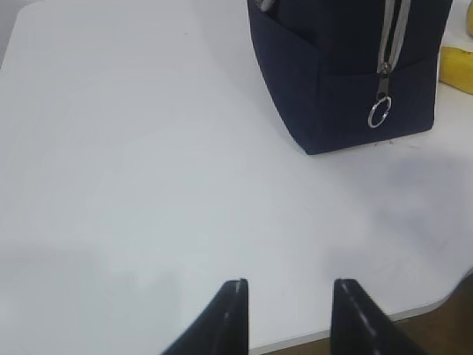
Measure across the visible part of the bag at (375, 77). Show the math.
True size ≈ 18.2 cm
Opposite edges: (263, 77), (436, 77)
Size in pixels = 436 − 263 = 173 px
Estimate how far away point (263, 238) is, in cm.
39.4
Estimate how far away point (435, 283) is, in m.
0.357
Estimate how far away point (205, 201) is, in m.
0.424
